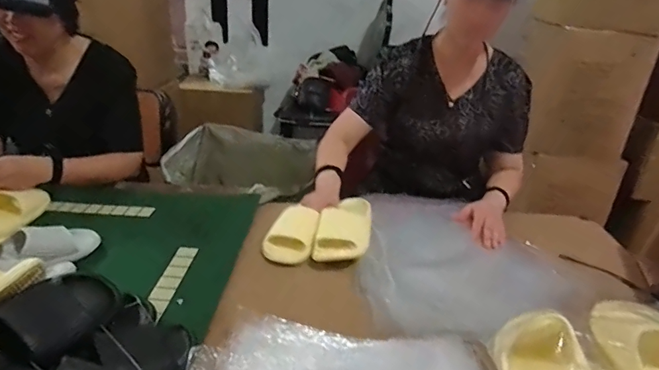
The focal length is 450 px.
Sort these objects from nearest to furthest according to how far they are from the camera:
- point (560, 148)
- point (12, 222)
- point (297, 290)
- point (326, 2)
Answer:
point (297, 290) → point (12, 222) → point (560, 148) → point (326, 2)

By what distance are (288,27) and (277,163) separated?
127.4 cm

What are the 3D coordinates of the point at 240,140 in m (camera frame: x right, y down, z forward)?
(-0.281, -0.139, 1.404)

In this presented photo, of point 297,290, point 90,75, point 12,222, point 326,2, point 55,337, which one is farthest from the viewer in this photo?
point 326,2

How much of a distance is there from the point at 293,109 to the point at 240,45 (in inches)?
19.62

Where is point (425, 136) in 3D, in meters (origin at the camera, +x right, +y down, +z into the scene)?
(0.237, -0.121, 1.104)

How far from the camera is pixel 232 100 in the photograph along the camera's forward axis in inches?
88.43

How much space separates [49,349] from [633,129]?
1.92 meters

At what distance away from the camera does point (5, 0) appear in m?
0.90

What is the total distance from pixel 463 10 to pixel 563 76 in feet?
3.31

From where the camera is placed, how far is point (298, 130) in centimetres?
221.7

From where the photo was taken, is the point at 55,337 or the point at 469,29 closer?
the point at 55,337

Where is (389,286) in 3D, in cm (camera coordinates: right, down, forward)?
(10.5, 17.7, 78.1)

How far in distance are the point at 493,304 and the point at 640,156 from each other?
1331 mm

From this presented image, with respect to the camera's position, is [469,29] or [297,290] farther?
[469,29]

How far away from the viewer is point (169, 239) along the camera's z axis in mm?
912

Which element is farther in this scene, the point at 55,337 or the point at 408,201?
the point at 408,201

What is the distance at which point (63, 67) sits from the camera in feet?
3.66

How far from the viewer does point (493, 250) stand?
88.5 cm

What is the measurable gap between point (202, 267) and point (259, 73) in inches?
71.00

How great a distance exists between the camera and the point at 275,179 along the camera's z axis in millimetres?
1397

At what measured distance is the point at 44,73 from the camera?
1.10 metres

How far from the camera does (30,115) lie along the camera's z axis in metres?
1.16
